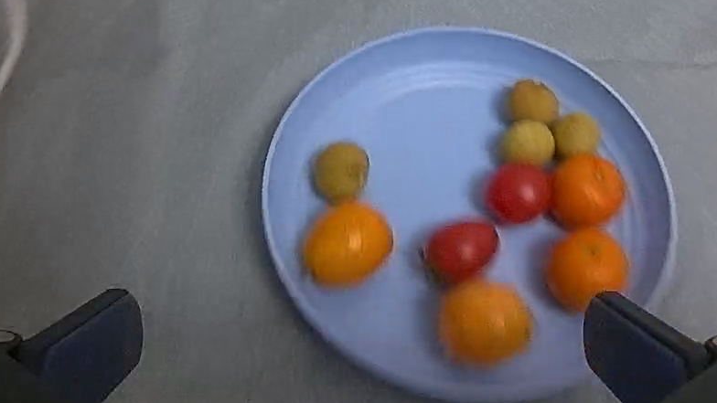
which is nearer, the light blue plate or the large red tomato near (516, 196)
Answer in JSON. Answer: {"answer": "large red tomato"}
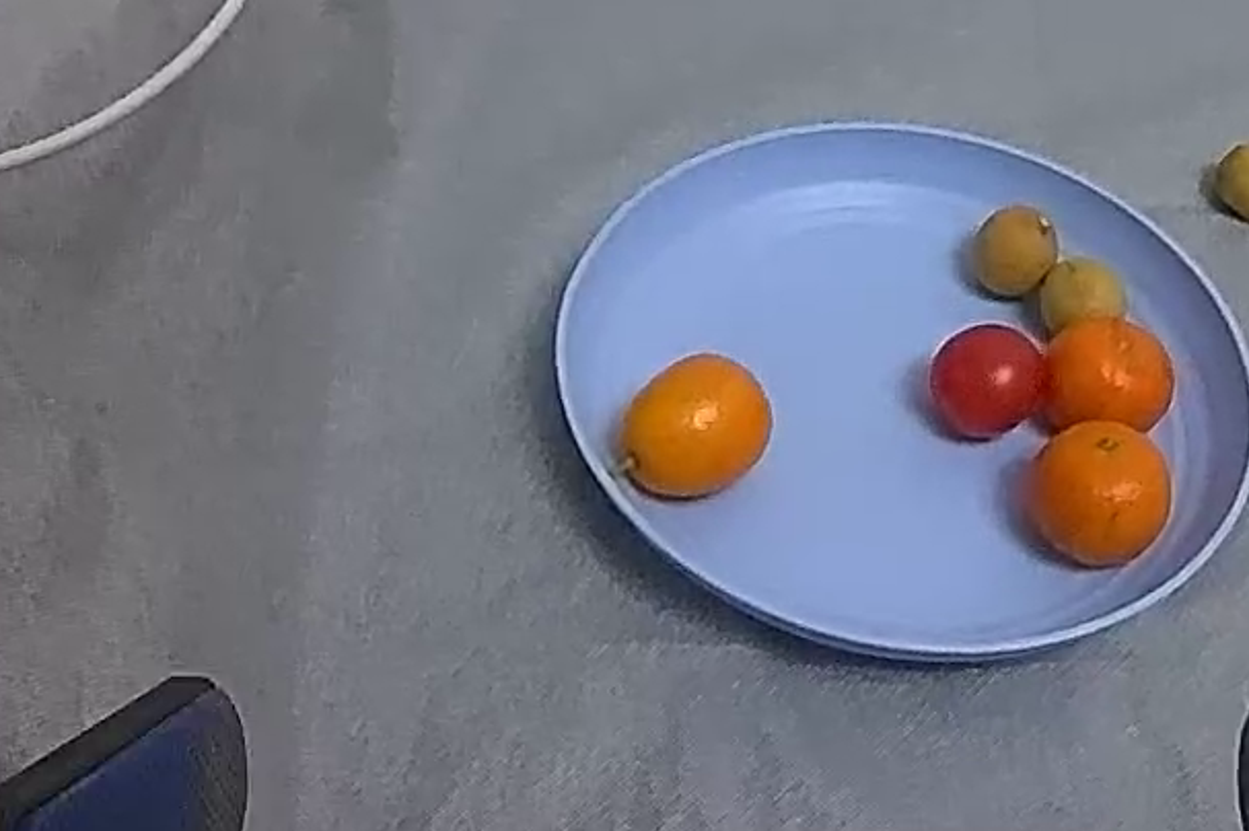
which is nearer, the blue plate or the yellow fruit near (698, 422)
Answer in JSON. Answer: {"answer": "yellow fruit"}
